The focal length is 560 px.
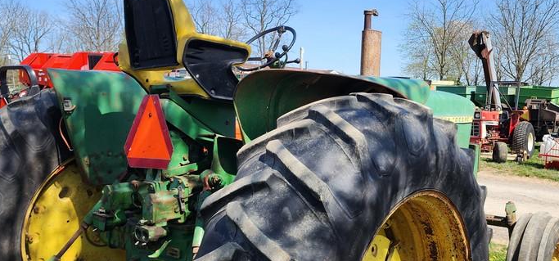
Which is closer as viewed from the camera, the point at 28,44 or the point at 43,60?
the point at 43,60

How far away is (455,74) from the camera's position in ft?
116

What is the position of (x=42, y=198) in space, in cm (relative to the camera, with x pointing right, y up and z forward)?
(-127, -36, 300)

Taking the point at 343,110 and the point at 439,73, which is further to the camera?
the point at 439,73

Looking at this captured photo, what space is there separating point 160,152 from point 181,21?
667 mm

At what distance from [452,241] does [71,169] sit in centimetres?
204

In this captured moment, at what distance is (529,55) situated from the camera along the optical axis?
29.5 m

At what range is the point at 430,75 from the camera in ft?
110

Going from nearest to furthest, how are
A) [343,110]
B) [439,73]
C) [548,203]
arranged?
[343,110] → [548,203] → [439,73]

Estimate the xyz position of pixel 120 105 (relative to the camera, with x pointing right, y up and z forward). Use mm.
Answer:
(-840, 129, 2967)

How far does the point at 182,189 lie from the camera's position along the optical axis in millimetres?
2503

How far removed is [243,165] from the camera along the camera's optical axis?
1781 mm

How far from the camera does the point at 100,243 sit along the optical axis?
3.09m

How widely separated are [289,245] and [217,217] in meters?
0.24

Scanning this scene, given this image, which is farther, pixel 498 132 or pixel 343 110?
pixel 498 132

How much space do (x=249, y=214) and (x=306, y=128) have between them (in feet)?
1.15

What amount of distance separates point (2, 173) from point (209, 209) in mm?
1699

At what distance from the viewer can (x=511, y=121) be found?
16.0 m

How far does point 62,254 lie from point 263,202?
169cm

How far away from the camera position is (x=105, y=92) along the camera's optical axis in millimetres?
2923

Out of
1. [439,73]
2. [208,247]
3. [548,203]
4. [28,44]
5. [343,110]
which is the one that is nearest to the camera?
[208,247]

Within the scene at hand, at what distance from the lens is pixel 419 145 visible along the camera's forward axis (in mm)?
1992

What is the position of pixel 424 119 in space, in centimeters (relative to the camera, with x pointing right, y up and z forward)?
(55, 4, 210)
